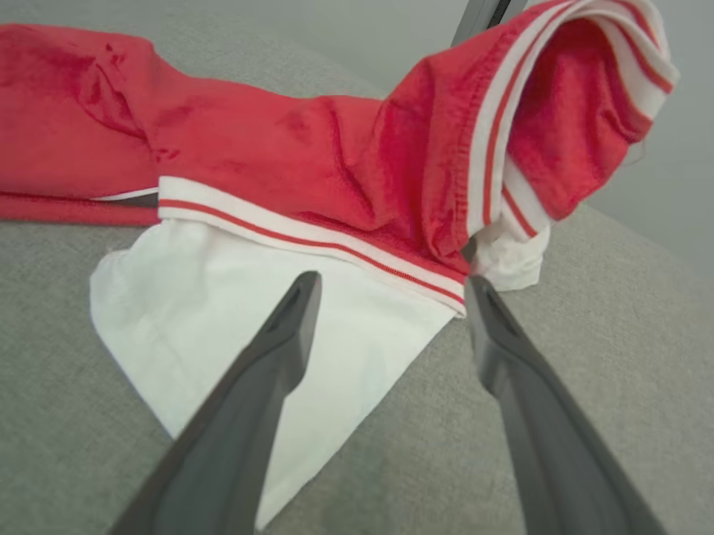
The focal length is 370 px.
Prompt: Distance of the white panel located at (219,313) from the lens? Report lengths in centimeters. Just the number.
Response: 16.2

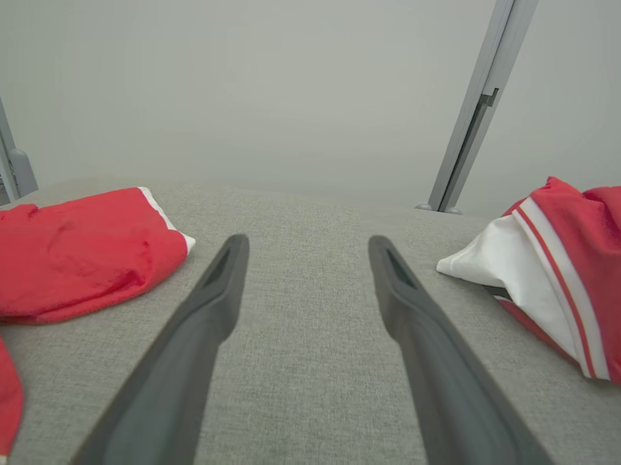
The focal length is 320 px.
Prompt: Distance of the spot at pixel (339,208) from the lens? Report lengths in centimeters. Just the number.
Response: 40.6

